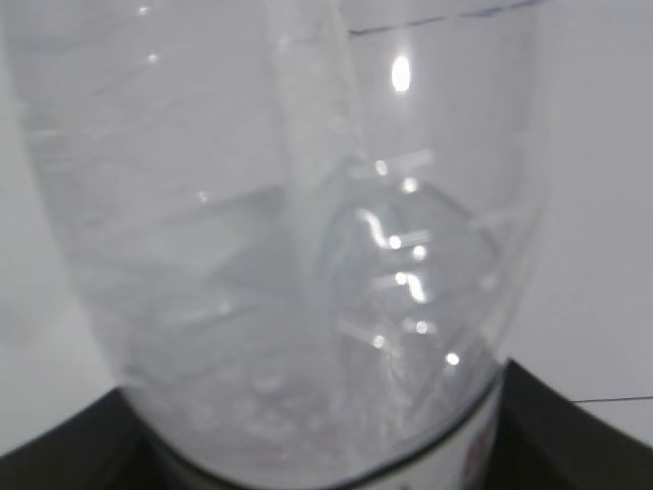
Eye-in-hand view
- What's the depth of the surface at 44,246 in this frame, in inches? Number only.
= 13.1
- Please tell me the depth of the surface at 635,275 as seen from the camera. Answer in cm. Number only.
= 31.1
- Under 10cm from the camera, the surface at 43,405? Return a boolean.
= False
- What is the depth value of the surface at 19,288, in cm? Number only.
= 30.5
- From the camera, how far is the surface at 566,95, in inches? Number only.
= 13.0
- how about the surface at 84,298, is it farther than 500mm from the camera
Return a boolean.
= False
